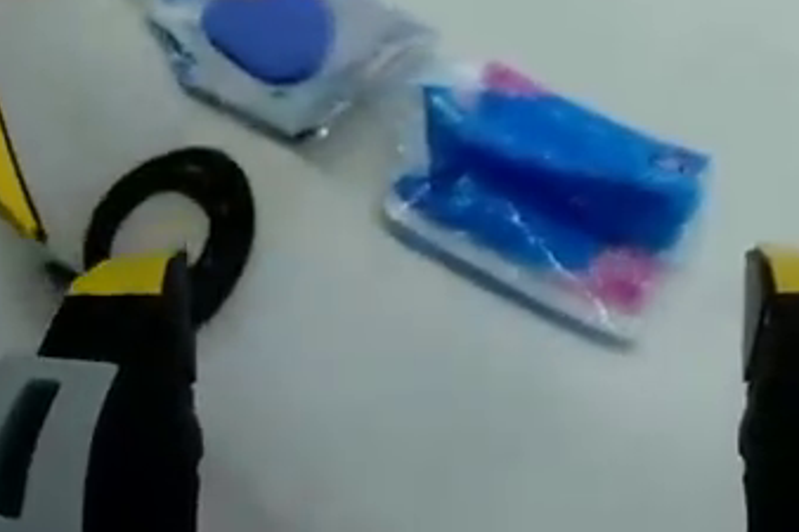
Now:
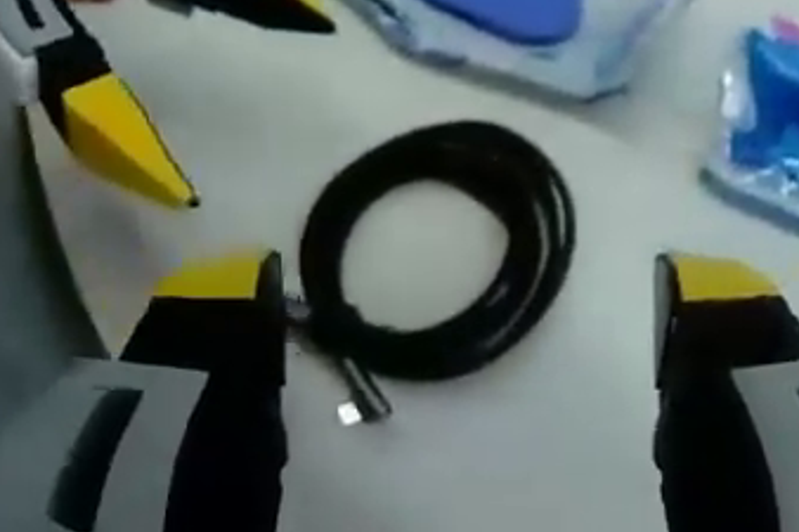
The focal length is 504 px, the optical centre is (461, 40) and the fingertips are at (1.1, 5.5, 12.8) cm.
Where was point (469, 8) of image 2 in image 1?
[235, 49]
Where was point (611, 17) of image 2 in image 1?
[341, 62]
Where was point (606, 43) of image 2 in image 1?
[327, 87]
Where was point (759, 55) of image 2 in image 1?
[435, 108]
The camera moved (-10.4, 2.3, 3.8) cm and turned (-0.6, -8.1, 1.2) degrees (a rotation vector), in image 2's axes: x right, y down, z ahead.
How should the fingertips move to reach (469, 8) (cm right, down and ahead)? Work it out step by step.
Match in image 1: (235, 49)
Lens distortion: too large to triangulate
Estimated depth ≈ 27.6 cm
Right of the camera = (x − centre x) × depth ÷ focal length = (469 − 461) × 27.6 ÷ 504 = 0.4 cm
Down from the camera = (y − centre y) × depth ÷ focal length = (8 − 40) × 27.6 ÷ 504 = -1.8 cm
Offset = (right, down, depth) − fingertips = (0.4, -1.8, 27.6) − (1.1, 5.5, 12.8) = (-0.7, -7.3, 14.8) cm
Between the fingers? no
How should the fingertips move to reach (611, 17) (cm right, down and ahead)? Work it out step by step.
Match in image 1: (341, 62)
Lens distortion: small
Without the rotation = (341, 62) rotated by (0.6, 8.1, -1.2) degrees = (415, 58)
Parallax in x = 415 − 611 = -196 px
Pixels from centre = 415 − 461 = -46 px
Depth = (focal length × move right − pixels from centre × move ahead) ÷ parallax = (504 × (-10.4) − (-46) × 3.8) ÷ (-196) = (-5241.6 − (-174.8)) ÷ (-196) = -5066.8 ÷ (-196) = 25.9 cm
Right of the camera ≈ 7.9 cm
Down from the camera ≈ -1.2 cm
Offset = (right, down, depth) − fingertips = (7.9, -1.2, 25.9) − (1.1, 5.5, 12.8) = (6.8, -6.7, 13.1) cm
Between the fingers? no
